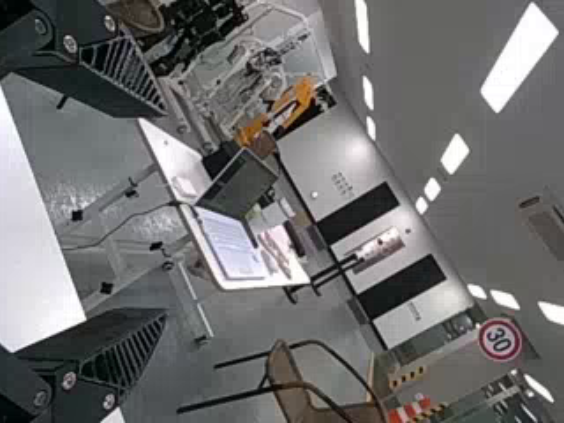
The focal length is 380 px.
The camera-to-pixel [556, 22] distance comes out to 7.1ft.
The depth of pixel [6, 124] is 1.7ft.
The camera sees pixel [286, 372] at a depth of 5.9ft.
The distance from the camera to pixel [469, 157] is 15.2ft.
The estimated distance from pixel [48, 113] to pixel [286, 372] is 6.1ft.
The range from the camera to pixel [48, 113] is 7.0ft.
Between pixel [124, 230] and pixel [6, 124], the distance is 5.7ft.
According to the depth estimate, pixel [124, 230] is 7.2ft from the camera.
